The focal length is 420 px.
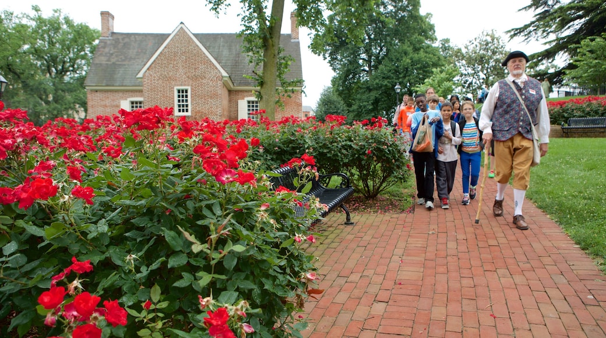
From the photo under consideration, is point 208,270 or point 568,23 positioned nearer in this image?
point 208,270

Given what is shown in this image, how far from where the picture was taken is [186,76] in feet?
91.8

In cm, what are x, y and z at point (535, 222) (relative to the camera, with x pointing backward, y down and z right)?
(-563, 71, 308)

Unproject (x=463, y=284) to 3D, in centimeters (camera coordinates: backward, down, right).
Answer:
(-373, 101, 141)

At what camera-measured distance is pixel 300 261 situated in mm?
1993

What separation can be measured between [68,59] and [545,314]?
5598 centimetres

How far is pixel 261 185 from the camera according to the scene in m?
1.94

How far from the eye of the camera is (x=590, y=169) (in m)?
8.55

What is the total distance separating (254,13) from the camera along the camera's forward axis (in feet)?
46.6

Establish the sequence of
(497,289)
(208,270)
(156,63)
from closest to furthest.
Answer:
(208,270), (497,289), (156,63)

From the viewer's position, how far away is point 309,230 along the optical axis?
5.72 m

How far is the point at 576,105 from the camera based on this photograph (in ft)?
63.0

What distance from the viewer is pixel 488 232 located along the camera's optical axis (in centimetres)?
527

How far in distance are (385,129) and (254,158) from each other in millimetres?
2312

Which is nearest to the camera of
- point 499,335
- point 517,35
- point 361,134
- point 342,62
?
point 499,335

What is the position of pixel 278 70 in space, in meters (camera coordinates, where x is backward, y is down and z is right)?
(-16.78, -3.88, -0.96)

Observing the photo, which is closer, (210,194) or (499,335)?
(210,194)

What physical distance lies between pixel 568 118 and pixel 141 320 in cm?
2194

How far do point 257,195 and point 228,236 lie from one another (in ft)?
1.08

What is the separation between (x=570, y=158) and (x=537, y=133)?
601 cm

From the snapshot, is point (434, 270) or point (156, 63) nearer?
point (434, 270)

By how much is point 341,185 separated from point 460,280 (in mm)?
3179

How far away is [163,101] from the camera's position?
28109 millimetres
